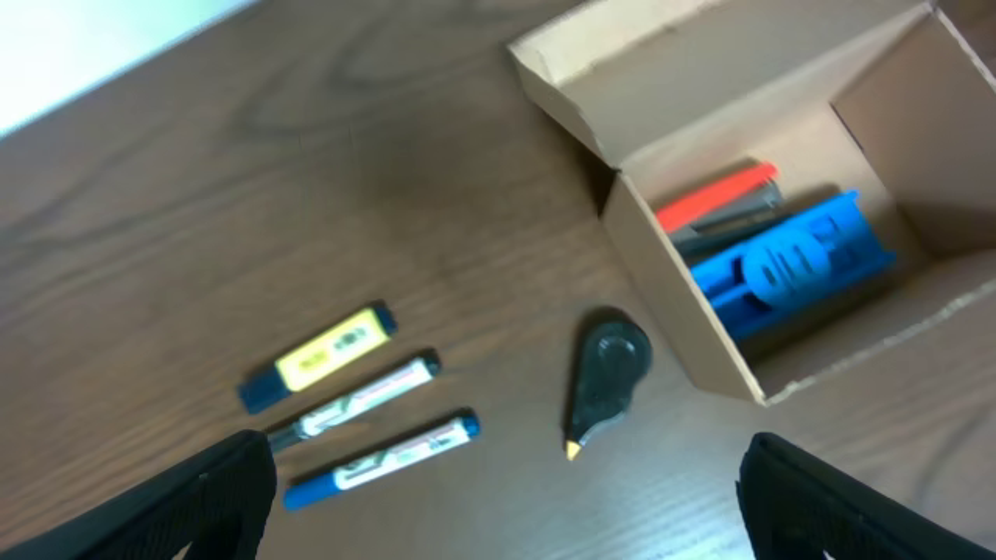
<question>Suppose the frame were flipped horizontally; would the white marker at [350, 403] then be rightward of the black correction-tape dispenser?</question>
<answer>yes</answer>
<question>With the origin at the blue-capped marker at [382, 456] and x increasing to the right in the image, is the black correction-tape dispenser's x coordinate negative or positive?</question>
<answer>positive</answer>
